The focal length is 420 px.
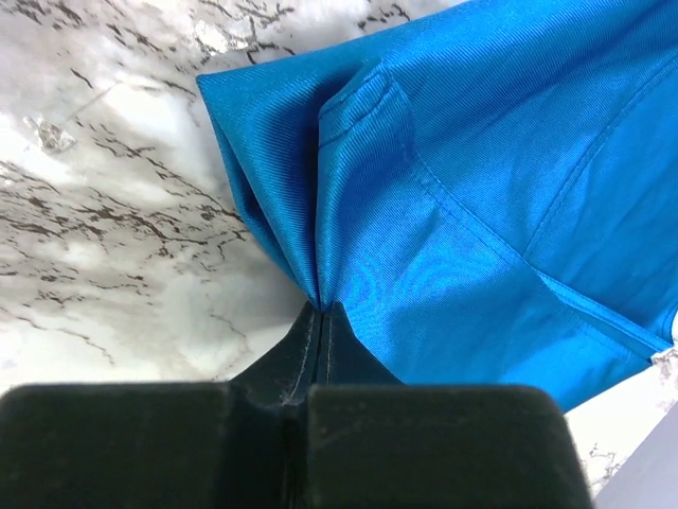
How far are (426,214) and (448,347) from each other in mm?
73

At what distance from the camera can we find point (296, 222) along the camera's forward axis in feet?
0.395

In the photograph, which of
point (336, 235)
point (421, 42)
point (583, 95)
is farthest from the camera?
point (583, 95)

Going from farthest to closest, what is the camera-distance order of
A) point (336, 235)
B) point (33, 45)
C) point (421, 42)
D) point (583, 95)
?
point (583, 95) → point (336, 235) → point (421, 42) → point (33, 45)

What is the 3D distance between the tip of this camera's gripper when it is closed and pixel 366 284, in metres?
0.018

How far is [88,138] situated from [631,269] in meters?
0.263

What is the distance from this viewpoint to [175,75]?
102mm

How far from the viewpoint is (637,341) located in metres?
0.262

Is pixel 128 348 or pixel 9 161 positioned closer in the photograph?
pixel 9 161

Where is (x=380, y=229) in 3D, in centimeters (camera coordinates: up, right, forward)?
(0.9, 1.4, 14.6)

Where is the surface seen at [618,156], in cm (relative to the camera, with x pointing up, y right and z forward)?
(4.5, 12.4, 18.5)

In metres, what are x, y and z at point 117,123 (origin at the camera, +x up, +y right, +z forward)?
(0.033, -0.056, 0.102)

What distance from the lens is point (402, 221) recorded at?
0.150 metres

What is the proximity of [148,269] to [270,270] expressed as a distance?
0.037 metres

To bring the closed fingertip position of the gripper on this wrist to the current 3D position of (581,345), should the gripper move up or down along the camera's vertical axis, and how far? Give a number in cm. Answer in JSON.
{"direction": "down", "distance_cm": 3.2}

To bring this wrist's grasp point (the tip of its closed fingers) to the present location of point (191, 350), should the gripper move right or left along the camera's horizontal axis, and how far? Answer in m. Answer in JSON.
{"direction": "left", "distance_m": 0.045}

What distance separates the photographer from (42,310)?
11.4 centimetres

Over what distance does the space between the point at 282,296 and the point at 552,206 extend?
124 mm

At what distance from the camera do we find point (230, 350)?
0.146 metres

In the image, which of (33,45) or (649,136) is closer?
(33,45)

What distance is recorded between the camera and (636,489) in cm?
39.3

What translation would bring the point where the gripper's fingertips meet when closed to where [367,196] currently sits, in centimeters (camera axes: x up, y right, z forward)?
(3.9, 1.4, -1.4)

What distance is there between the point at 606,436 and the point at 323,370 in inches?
14.20

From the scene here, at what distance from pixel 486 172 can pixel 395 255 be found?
0.048m

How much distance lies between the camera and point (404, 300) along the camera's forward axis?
0.168 meters

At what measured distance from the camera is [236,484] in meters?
0.041

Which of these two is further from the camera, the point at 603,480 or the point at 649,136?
the point at 603,480
